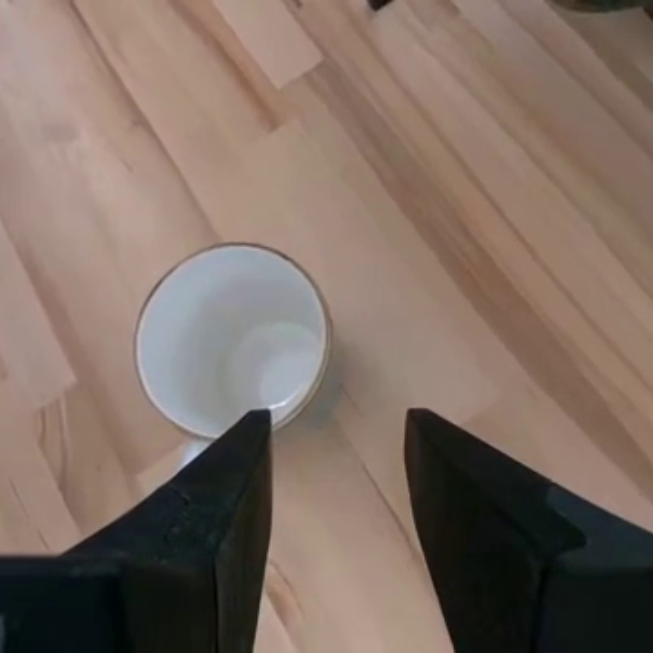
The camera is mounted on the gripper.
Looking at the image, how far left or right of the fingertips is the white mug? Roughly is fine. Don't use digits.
Left four centimetres.
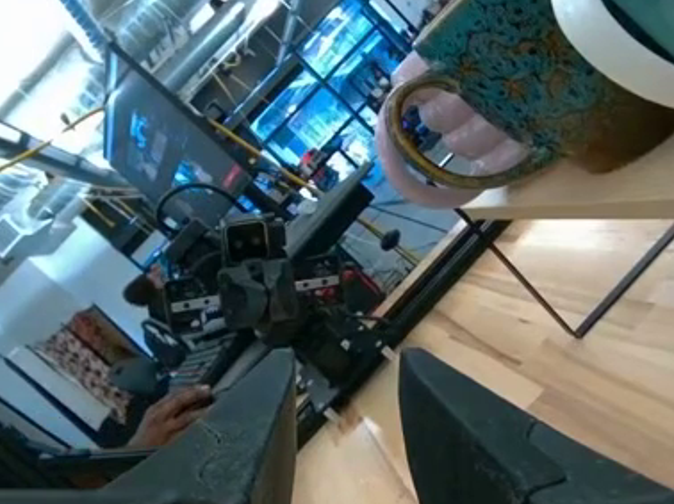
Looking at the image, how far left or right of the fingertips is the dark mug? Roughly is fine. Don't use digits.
Right eight centimetres.
